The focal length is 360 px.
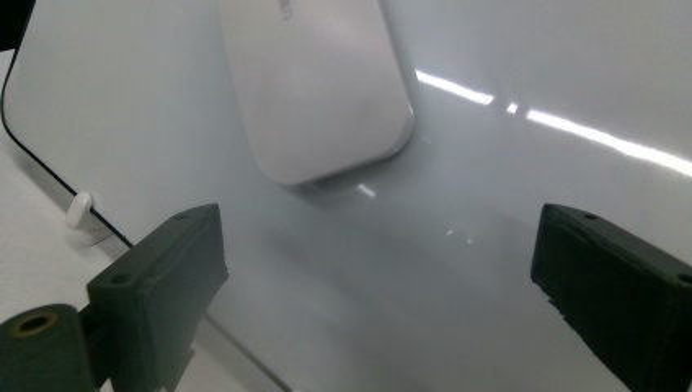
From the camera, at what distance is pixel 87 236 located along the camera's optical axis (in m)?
0.21

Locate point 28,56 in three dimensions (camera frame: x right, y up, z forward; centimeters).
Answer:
(-21.9, 9.6, 24.4)

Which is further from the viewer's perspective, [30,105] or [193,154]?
[30,105]

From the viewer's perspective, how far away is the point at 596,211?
0.11 m

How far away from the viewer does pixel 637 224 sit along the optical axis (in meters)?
0.11

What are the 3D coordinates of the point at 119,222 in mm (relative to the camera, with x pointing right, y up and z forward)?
(-124, -15, 194)

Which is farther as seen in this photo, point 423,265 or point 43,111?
point 43,111

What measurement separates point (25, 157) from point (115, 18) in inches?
5.61

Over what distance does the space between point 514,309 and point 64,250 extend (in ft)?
0.81

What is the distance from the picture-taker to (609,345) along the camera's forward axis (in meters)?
0.07

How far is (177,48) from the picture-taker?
0.616ft

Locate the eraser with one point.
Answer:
(319, 90)

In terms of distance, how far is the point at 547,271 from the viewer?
0.280 ft

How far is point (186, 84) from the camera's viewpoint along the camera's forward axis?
0.594ft

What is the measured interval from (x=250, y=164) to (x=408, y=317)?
3.69 inches

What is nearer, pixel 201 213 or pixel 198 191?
pixel 201 213

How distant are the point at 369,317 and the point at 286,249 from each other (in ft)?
0.15

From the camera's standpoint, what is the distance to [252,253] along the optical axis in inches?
6.20
